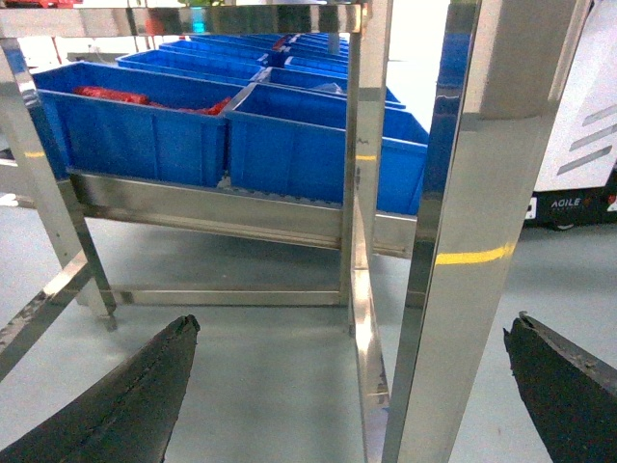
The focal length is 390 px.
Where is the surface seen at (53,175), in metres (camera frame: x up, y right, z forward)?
(0.118, -0.474, 0.698)

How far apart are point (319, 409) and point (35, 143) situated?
0.700 metres

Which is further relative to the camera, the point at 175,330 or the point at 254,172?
the point at 254,172

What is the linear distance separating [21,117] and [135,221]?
30.0 cm

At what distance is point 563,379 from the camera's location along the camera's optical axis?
79 mm

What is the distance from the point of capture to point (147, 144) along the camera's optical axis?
83.0cm

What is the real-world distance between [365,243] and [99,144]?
2.014ft

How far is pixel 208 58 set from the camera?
56.58 inches

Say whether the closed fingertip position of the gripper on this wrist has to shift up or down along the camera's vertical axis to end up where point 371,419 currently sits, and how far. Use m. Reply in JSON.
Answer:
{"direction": "down", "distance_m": 0.205}

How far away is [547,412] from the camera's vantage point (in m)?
0.085

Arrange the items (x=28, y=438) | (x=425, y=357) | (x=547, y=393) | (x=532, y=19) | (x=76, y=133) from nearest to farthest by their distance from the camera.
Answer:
(x=28, y=438), (x=547, y=393), (x=532, y=19), (x=425, y=357), (x=76, y=133)

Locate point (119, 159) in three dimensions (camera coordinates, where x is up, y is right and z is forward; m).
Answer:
(0.179, -0.434, 0.854)

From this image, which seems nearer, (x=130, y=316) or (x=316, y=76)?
(x=130, y=316)

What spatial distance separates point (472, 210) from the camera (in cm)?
16.8

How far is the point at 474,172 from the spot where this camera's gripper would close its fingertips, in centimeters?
9.6

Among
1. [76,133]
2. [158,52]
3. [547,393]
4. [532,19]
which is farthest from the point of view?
[158,52]

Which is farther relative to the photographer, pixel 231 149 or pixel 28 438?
pixel 231 149

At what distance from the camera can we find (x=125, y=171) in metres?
0.868

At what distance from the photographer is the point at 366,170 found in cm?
67.9

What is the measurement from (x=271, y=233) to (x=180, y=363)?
80.1cm

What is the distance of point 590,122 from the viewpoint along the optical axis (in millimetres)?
1139

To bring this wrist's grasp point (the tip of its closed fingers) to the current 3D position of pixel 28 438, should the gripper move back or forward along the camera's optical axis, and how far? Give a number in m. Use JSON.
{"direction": "back", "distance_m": 0.038}

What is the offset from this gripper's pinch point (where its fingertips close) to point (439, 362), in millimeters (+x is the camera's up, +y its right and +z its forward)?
(-46, 61, 116)

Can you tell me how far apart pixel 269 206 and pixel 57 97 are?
478mm

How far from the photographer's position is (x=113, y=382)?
76 millimetres

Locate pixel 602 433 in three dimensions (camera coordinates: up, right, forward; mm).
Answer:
(-35, 52, 70)

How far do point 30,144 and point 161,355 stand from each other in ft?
2.511
